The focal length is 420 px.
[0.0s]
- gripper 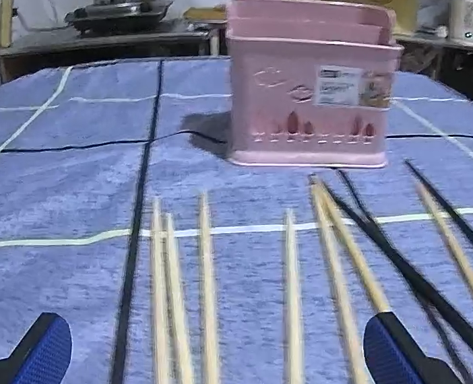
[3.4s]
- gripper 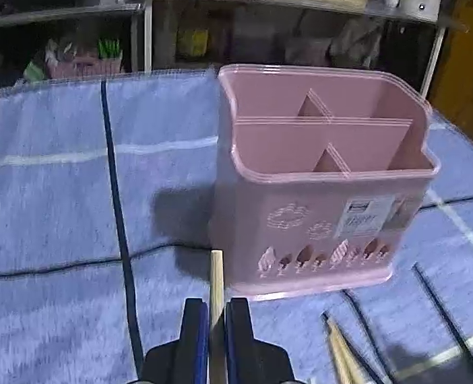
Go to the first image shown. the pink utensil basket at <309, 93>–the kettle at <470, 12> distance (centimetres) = 126.2
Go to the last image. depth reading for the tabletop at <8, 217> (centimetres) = 33.2
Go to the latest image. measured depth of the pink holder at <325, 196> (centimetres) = 25.4
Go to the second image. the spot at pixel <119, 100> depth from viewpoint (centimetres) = 51.0
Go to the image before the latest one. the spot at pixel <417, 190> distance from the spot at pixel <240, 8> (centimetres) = 23.5
